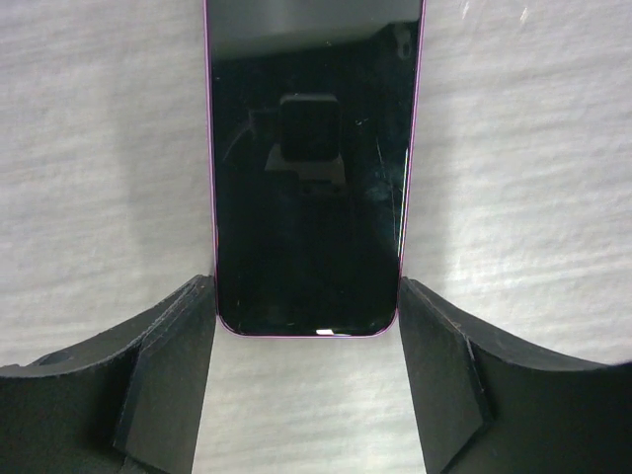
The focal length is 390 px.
<question>Does point x=163, y=193 or point x=498, y=432 sit farther from the camera?</question>
<answer>point x=163, y=193</answer>
<question>What's the distance between point x=498, y=432 and point x=124, y=200?</question>
<answer>~5.6 in</answer>
<question>how far point x=163, y=193 from point x=312, y=132</question>
<answer>~2.5 in</answer>
<question>the depth at point x=124, y=200?</question>
<answer>~5.9 in</answer>
<question>Let me check the distance from point x=505, y=205 to point x=337, y=383.</question>
<answer>~3.9 in</answer>
<question>Camera distance of point x=312, y=132?</question>
<answer>~5.1 in</answer>
<question>How far off is point x=337, y=383 from whoever took this picture?</question>
<answer>~6.6 in</answer>
